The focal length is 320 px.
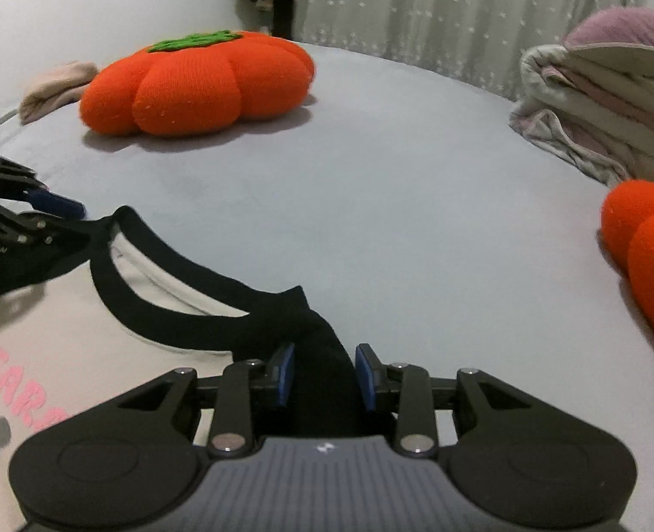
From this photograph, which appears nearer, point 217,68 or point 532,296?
point 532,296

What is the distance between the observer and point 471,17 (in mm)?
1398

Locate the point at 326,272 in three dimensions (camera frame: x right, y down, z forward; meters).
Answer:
(0.000, 0.005, 0.212)

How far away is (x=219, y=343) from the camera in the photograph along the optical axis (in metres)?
0.149

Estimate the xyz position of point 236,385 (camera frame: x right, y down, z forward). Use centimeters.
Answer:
(-2.5, 3.3, 8.2)

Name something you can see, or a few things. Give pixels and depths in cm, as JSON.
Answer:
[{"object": "T-shirt", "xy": [83, 331], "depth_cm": 15.0}]

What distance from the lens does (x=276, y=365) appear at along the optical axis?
10.2 cm

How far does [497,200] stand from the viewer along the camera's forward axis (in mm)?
323

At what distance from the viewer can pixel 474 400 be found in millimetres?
71

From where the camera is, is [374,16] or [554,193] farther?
[374,16]

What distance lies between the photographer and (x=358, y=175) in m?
0.312

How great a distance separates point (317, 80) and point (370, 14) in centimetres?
175.2

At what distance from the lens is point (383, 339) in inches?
7.07

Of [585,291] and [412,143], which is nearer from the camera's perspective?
[585,291]

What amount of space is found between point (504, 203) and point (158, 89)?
417 mm

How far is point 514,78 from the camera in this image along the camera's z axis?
152.2 centimetres

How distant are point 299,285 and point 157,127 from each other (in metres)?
0.281

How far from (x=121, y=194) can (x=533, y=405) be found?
0.325 meters
